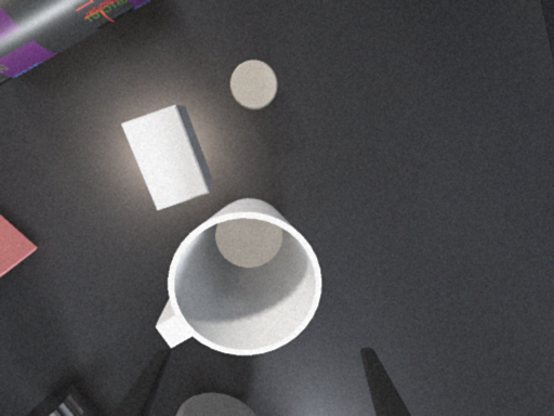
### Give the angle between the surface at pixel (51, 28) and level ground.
59 degrees

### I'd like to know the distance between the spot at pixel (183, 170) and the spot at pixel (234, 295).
0.091 metres

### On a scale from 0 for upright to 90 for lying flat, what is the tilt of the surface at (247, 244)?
90 degrees

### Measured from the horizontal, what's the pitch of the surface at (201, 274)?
83 degrees

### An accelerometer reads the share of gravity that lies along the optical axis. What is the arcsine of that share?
77 degrees

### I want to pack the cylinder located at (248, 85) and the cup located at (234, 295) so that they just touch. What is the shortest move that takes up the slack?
0.063 metres

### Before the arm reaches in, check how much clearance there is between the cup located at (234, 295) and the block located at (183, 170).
0.014 metres

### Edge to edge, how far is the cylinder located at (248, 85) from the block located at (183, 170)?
0.036 metres

